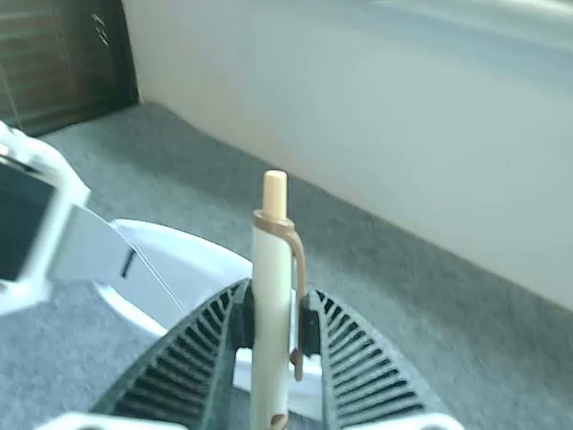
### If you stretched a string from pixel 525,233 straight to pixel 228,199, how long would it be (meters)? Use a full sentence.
As the crow flies, pixel 525,233 to pixel 228,199 is 0.342 m.

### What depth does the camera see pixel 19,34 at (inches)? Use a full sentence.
The distance from the camera to pixel 19,34 is 21.5 in.

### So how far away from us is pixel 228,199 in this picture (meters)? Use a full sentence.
From where the picture was taken, pixel 228,199 is about 0.553 m away.

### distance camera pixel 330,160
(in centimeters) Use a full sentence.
Relative to the camera, pixel 330,160 sits at a depth of 54.7 cm.

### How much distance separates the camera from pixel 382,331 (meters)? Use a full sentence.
From the viewpoint of this photo, pixel 382,331 is 0.405 m away.

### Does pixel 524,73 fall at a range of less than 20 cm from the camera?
No.

